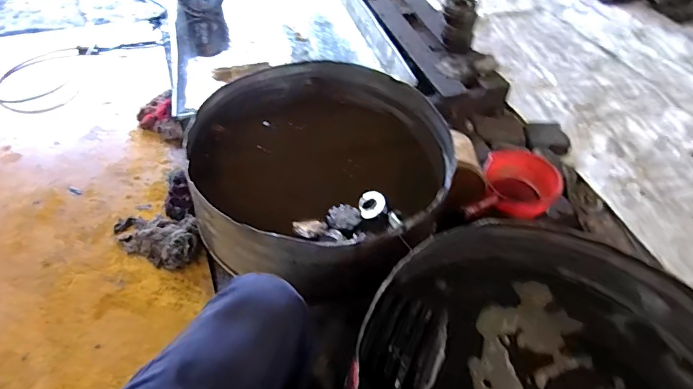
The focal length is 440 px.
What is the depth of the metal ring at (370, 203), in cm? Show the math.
Edge pixels: (372, 190), (372, 219)
Real size ≈ 5.5 cm
Apparent size = 219 - 190 = 29 px
Distance from the camera = focal length * real size / apparent size = 440 * 5.5 / 29 = 83.4 cm
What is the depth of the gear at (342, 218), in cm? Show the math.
Edge pixels: (325, 218), (362, 218)
Real size ≈ 6.8 cm
Apparent size = 362 - 325 = 37 px
Distance from the camera = focal length * real size / apparent size = 440 * 6.8 / 37 = 80.9 cm
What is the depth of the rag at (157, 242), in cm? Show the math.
Edge pixels: (118, 242), (200, 240)
Real size ≈ 20.5 cm
Apparent size = sqrt((200 - 118)^2 + (242 - 240)^2) = 82 px
Distance from the camera = focal length * real size / apparent size = 440 * 20.5 / 82 = 110.0 cm
